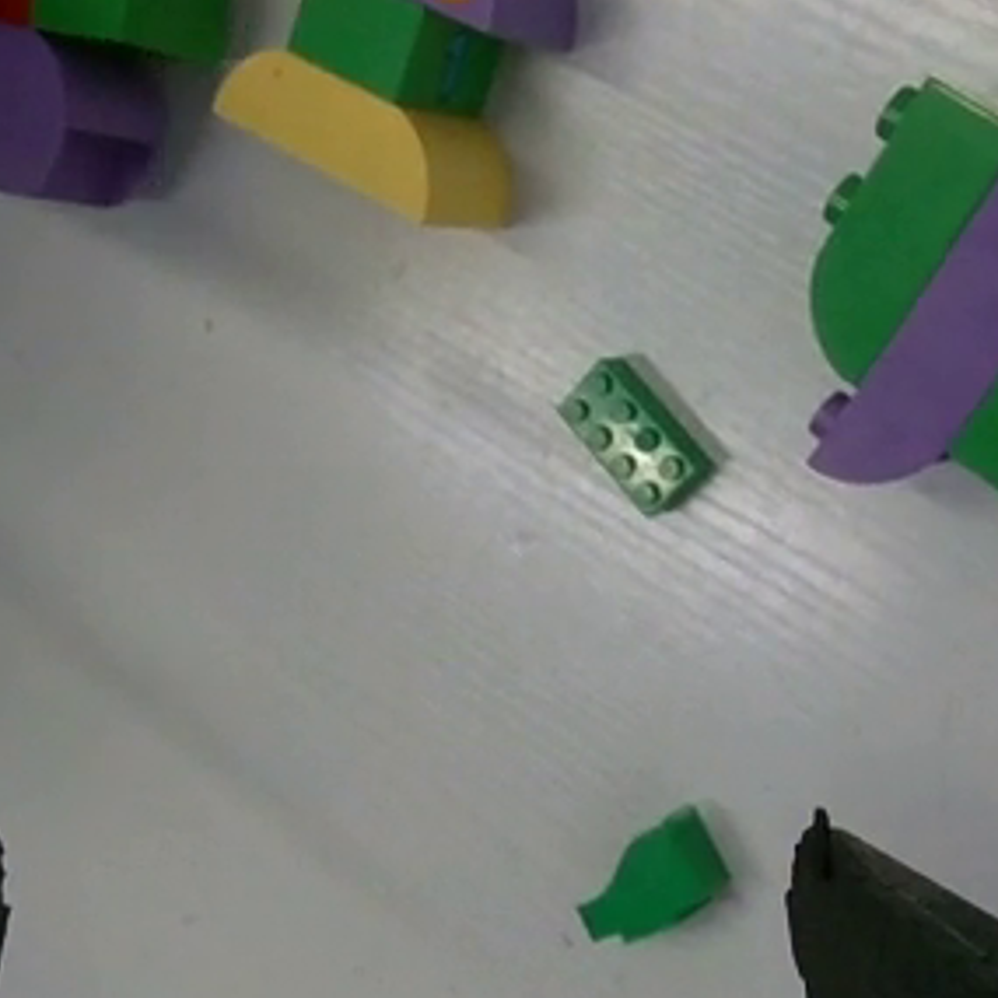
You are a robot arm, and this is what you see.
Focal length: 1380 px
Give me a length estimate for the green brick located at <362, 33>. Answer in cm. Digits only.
4.2
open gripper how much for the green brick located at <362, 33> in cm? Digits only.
1.9
